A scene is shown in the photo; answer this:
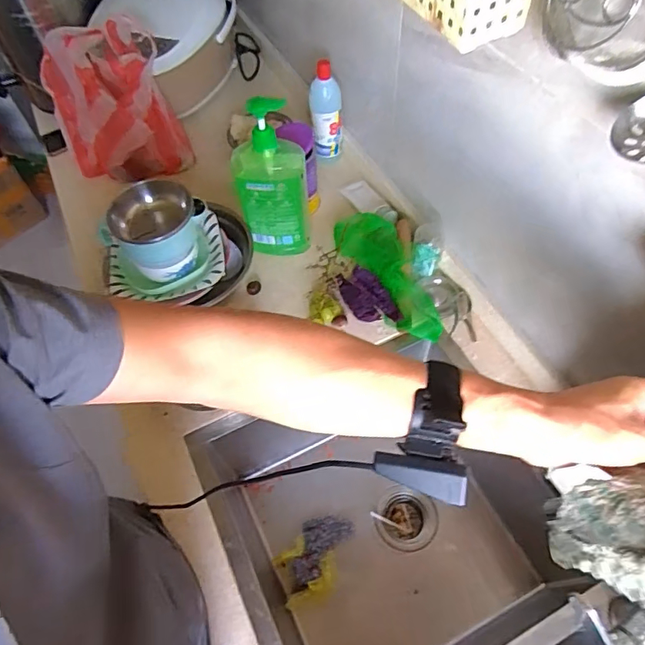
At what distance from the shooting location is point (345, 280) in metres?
0.81

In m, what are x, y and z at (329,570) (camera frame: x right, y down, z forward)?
(0.010, 0.388, 0.759)

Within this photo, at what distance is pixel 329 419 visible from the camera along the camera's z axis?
0.37 meters

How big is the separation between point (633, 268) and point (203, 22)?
3.226 ft

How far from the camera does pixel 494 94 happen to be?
59.6 centimetres

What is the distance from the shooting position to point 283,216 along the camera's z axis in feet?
2.68

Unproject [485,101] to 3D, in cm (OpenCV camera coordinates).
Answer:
(20.8, -28.2, 62.0)

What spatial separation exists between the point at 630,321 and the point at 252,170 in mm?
585

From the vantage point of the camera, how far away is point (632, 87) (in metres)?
0.43

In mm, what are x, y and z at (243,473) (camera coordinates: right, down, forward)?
(-145, 278, 892)

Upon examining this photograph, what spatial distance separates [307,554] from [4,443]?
0.63m

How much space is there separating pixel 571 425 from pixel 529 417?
27mm

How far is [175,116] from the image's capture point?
1085 millimetres

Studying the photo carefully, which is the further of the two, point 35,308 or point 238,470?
point 238,470

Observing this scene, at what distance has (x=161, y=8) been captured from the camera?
1.03 meters

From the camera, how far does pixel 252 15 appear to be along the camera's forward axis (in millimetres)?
1160

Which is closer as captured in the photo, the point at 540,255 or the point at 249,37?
the point at 540,255

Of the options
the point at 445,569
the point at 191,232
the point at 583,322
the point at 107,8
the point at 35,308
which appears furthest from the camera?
the point at 107,8

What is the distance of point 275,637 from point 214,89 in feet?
3.57

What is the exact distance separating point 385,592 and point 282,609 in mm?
167

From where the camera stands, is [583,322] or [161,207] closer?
[583,322]

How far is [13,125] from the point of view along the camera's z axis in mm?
2083

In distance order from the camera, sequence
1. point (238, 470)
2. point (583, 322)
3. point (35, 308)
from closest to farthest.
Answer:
point (35, 308) → point (583, 322) → point (238, 470)
